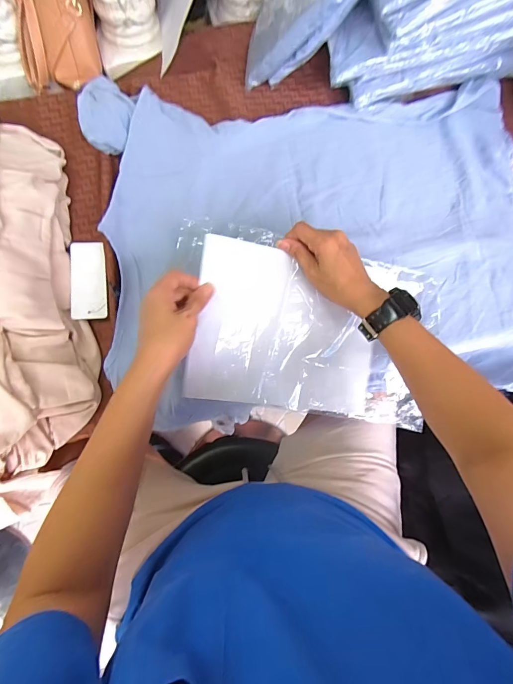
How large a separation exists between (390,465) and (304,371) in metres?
0.224

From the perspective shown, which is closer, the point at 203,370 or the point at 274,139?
the point at 203,370

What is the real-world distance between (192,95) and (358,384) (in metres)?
0.540

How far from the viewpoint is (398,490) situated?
1.805ft

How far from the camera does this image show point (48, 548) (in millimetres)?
300

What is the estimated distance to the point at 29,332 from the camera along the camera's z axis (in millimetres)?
430

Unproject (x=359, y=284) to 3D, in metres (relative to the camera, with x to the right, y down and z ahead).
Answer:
(0.123, -0.069, 0.416)

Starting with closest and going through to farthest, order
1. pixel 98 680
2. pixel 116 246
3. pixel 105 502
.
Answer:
pixel 98 680 < pixel 105 502 < pixel 116 246

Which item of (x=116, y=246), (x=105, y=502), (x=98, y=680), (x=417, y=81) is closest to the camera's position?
(x=98, y=680)

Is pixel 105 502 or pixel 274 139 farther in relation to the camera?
pixel 274 139

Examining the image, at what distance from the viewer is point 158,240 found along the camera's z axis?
52.5cm

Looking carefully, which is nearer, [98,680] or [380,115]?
[98,680]

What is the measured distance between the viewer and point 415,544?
0.479 metres

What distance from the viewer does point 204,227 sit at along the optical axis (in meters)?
0.444

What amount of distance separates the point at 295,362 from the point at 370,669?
0.315m

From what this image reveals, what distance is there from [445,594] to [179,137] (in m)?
0.619

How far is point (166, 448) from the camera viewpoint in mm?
1051

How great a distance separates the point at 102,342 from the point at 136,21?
0.532 m

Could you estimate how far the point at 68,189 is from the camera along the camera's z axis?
1.746 ft

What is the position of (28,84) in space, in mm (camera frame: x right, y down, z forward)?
(-388, -438, 589)

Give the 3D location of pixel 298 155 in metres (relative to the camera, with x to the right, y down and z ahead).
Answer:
(0.066, -0.296, 0.552)

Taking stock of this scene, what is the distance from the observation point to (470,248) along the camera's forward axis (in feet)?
1.724

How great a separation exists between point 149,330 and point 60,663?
264 mm
